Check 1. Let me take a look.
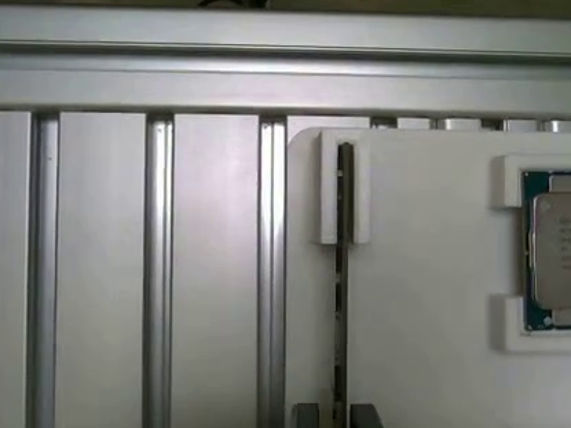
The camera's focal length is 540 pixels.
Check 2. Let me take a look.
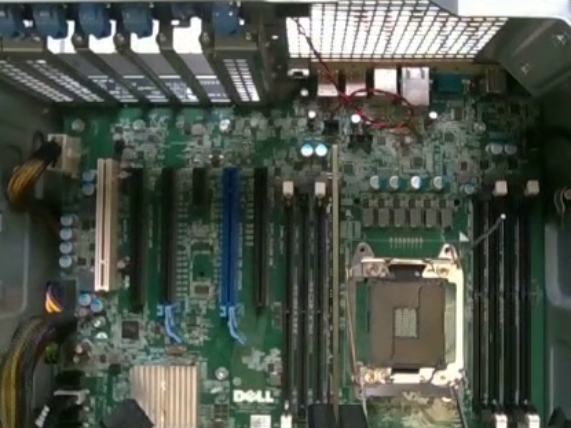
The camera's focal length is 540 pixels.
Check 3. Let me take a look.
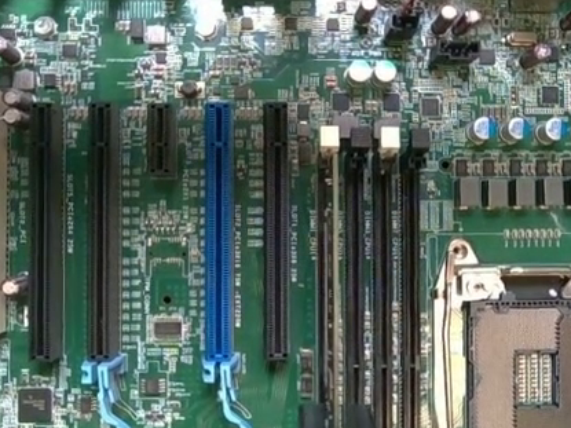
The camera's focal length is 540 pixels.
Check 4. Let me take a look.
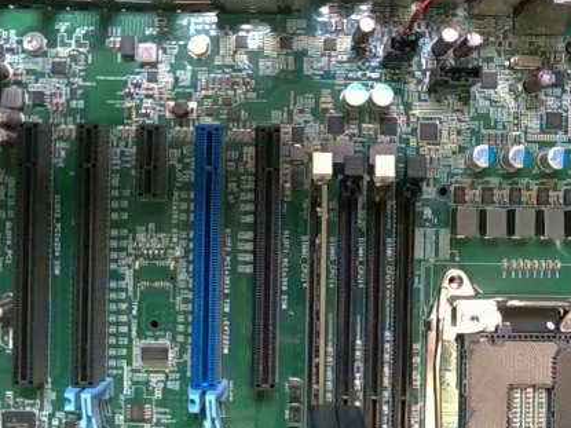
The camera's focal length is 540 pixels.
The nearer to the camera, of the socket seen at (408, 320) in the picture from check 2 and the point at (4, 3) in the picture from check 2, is the point at (4, 3) in the picture from check 2.
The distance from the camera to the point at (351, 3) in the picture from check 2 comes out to 222 millimetres.
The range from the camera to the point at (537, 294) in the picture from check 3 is 200 millimetres.
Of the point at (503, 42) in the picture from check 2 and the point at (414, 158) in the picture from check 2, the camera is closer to the point at (503, 42) in the picture from check 2.
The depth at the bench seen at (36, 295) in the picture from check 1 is 185 millimetres.
